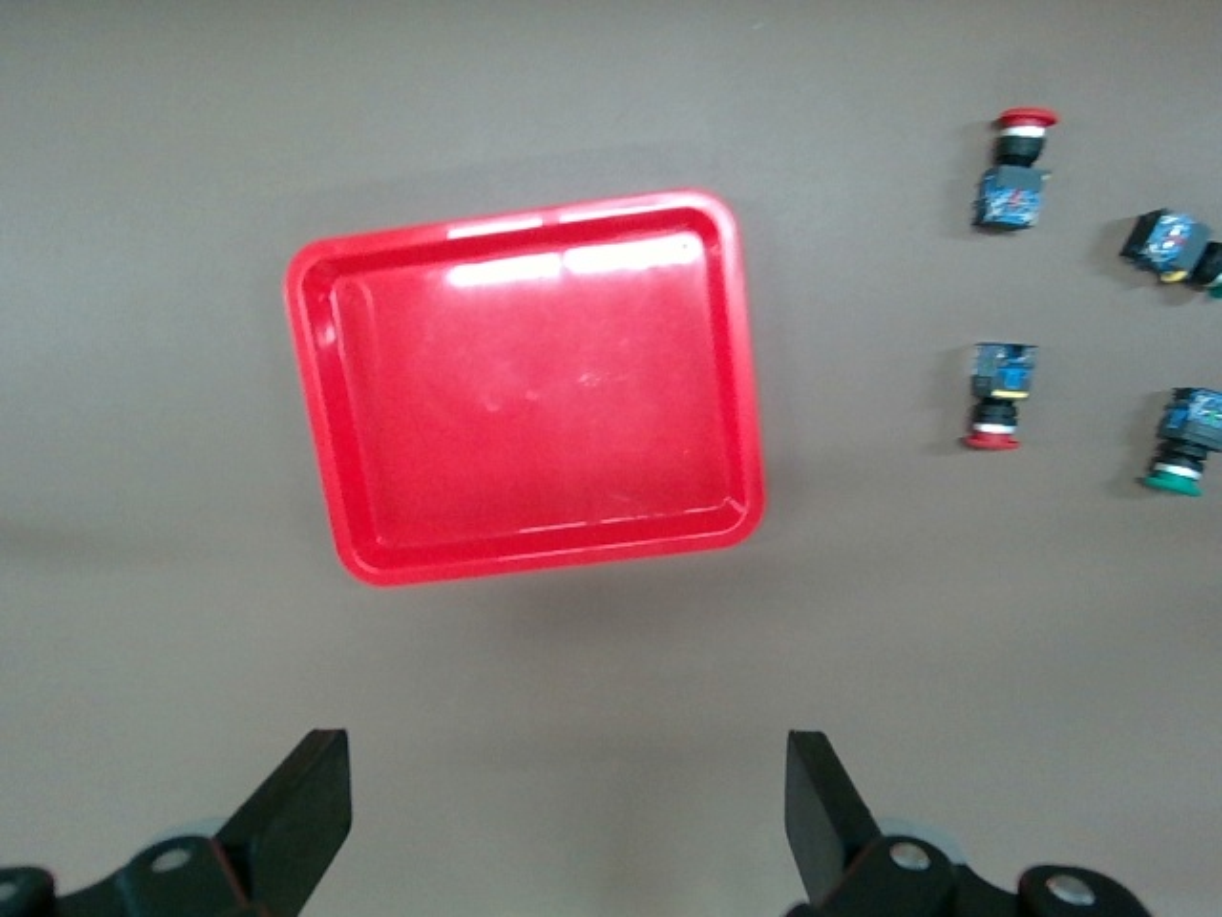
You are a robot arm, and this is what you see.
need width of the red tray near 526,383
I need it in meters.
0.328 meters
